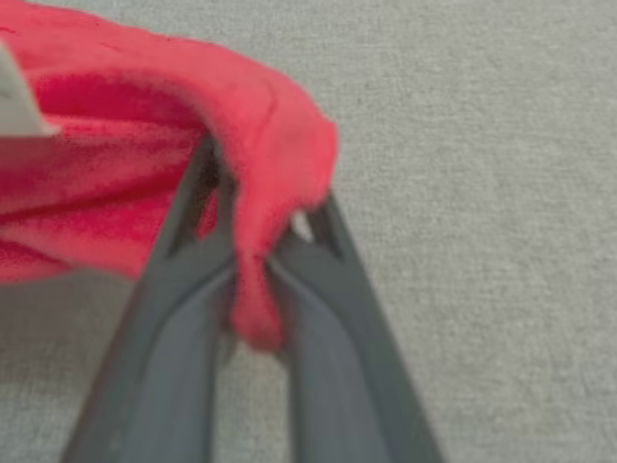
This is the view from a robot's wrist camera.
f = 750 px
**Does the spot at pixel (44,363) lie farther from the camera than the spot at pixel (357,80)?**
no

